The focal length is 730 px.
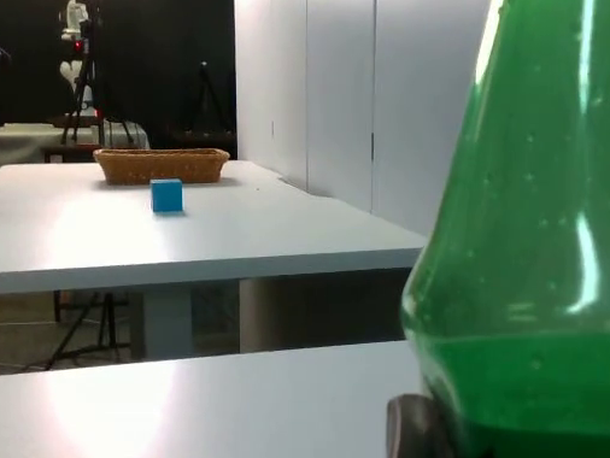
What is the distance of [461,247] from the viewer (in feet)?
0.325

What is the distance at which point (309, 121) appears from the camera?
1.453 meters

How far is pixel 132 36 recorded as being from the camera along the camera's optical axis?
12.815ft

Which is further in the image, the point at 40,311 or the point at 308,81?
the point at 40,311

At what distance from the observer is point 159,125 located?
3.985 metres

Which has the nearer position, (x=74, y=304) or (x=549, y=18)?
(x=549, y=18)

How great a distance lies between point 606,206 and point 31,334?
2.861 meters

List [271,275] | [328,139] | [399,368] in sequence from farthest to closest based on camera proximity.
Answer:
[328,139], [271,275], [399,368]

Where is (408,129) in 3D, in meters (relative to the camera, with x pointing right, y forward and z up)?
(0.138, 0.992, 0.134)

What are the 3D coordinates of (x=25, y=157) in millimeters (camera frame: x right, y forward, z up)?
(-1335, 3554, 343)

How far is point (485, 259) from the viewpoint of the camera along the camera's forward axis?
3.77 inches

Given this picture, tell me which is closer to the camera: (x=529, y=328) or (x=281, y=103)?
(x=529, y=328)

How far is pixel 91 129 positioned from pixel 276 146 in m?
1.925

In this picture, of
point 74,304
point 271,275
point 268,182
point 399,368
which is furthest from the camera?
point 74,304

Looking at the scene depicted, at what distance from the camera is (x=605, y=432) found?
8.5 centimetres

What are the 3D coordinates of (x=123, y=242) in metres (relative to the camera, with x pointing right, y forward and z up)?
(-0.232, 0.942, -0.018)

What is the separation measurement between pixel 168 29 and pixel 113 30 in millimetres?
278

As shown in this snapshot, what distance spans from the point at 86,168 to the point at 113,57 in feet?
7.321

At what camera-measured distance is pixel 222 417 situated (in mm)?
455

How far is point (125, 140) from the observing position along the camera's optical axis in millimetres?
3378

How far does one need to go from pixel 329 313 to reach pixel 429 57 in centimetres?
46.1

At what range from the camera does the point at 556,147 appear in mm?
93

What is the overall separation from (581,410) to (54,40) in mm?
4372
